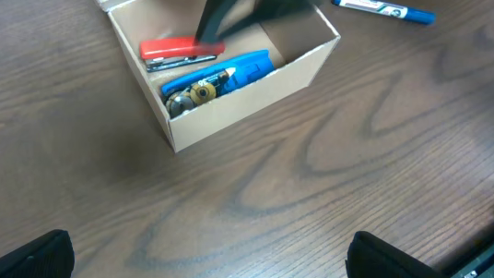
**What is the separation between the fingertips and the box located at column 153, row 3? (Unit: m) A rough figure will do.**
0.29 metres.

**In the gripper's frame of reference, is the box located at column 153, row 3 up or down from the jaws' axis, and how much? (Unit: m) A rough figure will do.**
Up 0.06 metres.

